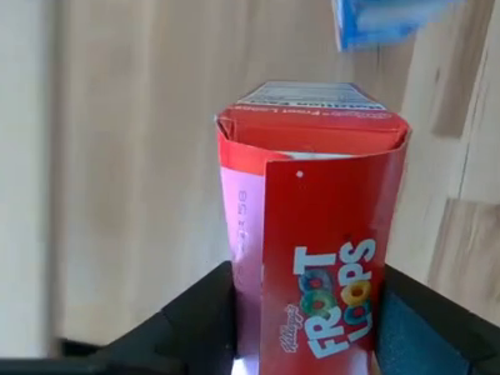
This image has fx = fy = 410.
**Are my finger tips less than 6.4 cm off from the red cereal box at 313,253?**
yes

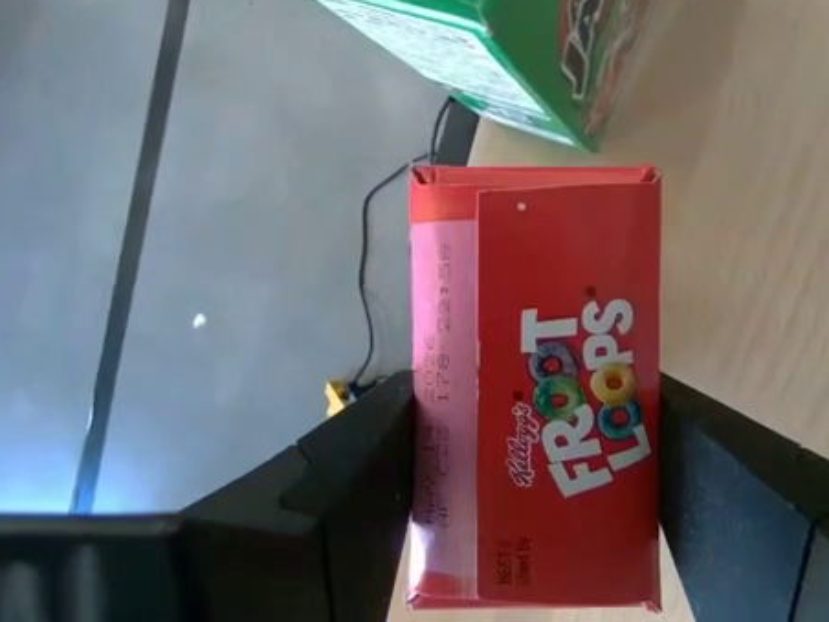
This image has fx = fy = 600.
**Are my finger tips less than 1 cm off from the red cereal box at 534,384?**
no

